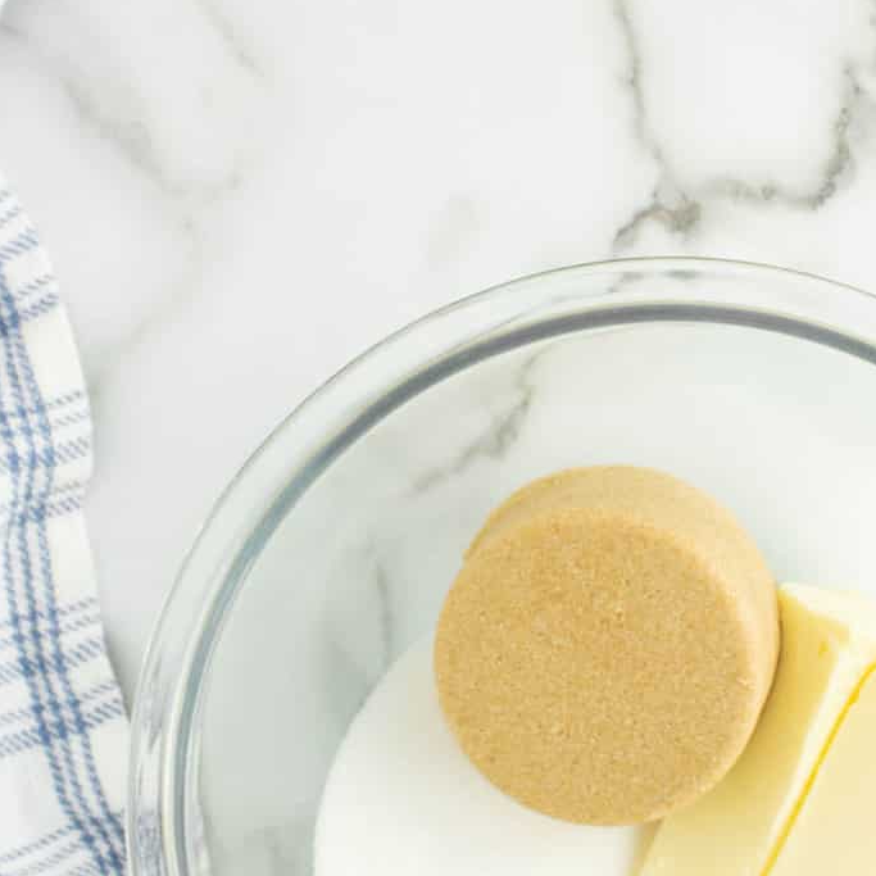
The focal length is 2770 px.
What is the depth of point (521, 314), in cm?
69.4
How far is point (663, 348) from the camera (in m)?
0.701
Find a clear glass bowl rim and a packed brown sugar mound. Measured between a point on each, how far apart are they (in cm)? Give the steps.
Clear glass bowl rim: pixel (293, 479), depth ≈ 69.7 cm
Packed brown sugar mound: pixel (607, 645), depth ≈ 64.5 cm
Gap across the image ≈ 8.7 cm
Depth gap = 69.7 − 64.5 = 5.2 cm
Distance = √(gap across the image² + depth gap²) = √(8.7² + 5.2²) = 10.1 cm
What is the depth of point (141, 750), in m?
0.680
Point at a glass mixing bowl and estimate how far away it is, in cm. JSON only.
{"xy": [824, 512], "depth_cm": 69.0}
